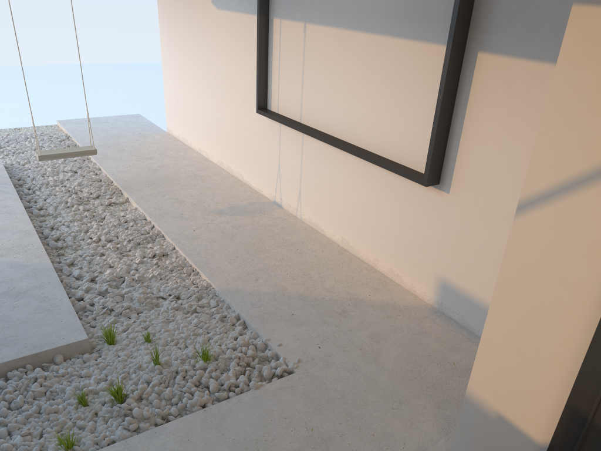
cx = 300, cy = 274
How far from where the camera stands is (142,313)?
10.00 ft

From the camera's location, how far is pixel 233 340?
2.85 m

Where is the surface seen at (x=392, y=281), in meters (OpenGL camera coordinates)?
(0.62, -0.05, -3.48)

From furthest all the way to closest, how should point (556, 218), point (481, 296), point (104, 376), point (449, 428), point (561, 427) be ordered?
point (481, 296)
point (104, 376)
point (449, 428)
point (561, 427)
point (556, 218)

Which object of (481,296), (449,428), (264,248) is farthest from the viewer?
(264,248)

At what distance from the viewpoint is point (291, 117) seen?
4.03 metres

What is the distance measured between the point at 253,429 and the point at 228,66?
3.59 m

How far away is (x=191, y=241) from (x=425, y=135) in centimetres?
185

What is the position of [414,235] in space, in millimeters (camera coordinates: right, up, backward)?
(710, 244, -3221)

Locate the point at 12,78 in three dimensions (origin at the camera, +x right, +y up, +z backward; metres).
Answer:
(-6.98, 4.73, -12.54)

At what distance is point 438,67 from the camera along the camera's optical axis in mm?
2746

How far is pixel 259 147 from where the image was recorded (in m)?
4.60

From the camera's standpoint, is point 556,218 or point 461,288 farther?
point 461,288

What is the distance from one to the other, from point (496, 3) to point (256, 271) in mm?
2049

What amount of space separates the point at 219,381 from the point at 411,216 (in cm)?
154

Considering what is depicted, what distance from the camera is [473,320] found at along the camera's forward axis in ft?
9.78

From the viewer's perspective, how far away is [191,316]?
3.06 meters

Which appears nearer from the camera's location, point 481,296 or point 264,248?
point 481,296

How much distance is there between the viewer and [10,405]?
2348 mm

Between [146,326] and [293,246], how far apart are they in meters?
1.33

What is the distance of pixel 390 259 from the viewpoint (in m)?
3.47

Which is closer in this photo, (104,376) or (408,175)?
(104,376)

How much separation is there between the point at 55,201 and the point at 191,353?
8.32 ft
